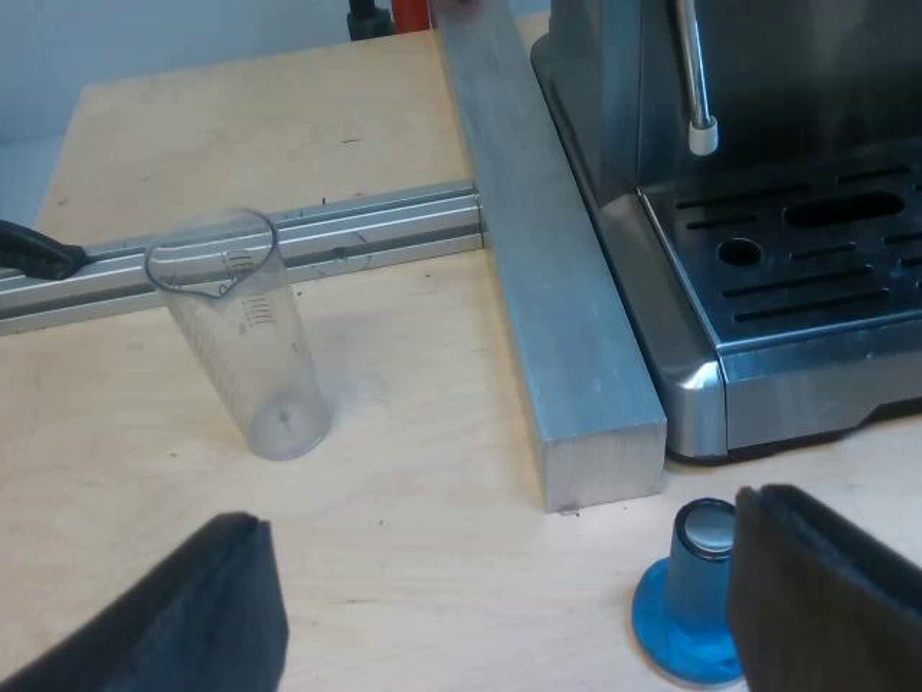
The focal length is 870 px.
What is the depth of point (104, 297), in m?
0.490
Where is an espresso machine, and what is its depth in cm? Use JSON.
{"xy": [741, 137], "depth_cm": 42.4}
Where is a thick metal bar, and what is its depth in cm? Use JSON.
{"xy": [600, 421], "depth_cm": 34.3}
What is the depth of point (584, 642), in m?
0.335
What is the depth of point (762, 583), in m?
0.104
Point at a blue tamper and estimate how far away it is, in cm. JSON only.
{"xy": [680, 597], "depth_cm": 30.4}
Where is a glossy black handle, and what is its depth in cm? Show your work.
Location: (33, 253)
Edges: (32, 277), (46, 236)
Size in the image = √((46 − 32)² + (277 − 236)²) = 43 px
True size ≈ 2.5 cm
Distance = focal length × true size / size in the image = 870 × 2.5 / 43 = 50.6 cm
